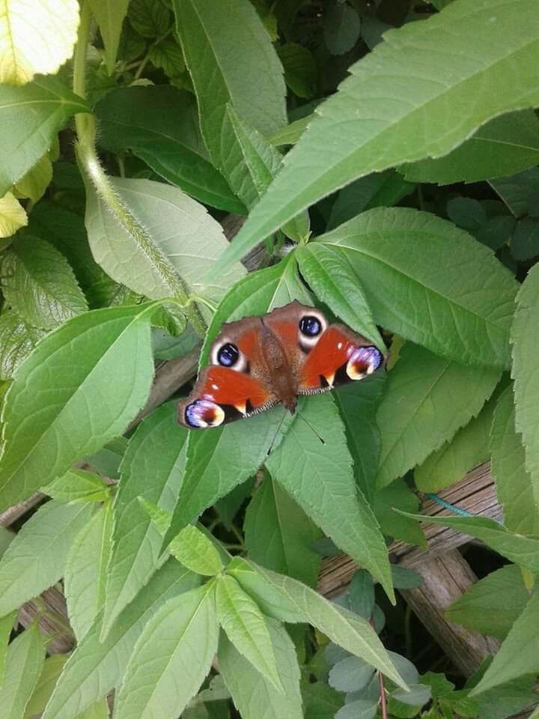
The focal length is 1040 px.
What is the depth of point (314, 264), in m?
0.251
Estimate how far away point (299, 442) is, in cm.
25.4
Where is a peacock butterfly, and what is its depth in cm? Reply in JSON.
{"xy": [275, 365], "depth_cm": 26.3}
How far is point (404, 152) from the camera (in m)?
0.190
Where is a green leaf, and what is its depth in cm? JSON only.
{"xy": [236, 437], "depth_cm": 25.3}
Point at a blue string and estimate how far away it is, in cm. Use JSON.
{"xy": [448, 505], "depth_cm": 33.7}
